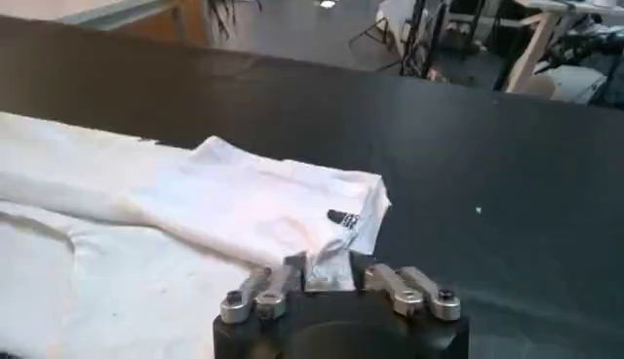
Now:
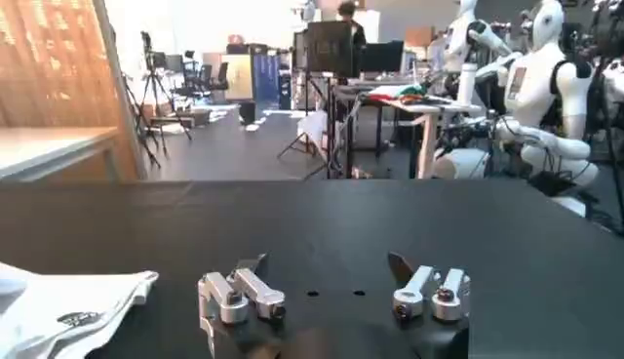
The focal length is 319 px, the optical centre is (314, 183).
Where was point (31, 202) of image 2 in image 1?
[103, 52]
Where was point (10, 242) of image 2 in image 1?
[85, 89]
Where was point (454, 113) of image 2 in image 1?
[581, 17]
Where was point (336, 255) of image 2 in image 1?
[397, 162]
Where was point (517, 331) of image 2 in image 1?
[587, 291]
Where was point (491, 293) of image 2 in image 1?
[568, 243]
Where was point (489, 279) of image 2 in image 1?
[570, 227]
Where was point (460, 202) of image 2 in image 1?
[559, 131]
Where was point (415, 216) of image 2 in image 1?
[498, 137]
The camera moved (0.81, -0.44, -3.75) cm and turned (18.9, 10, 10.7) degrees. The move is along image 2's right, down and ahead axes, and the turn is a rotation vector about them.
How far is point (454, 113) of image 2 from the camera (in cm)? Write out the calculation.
Match in image 1: (581, 17)
Lens distortion: small
With the camera's turn undone = (581, 17) rotated by (-18.9, -10, -10.7) degrees = (457, 113)
Shift in x = 457 - 454 = 3 px, too small to triangulate
Depth by eye: about 158.3 cm
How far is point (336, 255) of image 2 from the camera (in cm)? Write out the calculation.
Match in image 1: (397, 162)
Lens distortion: small
With the camera's turn undone = (397, 162) rotated by (-18.9, -10, -10.7) degrees = (345, 258)
Shift in x = 345 - 336 = 9 px, too small to triangulate
Depth by eye: about 41.2 cm
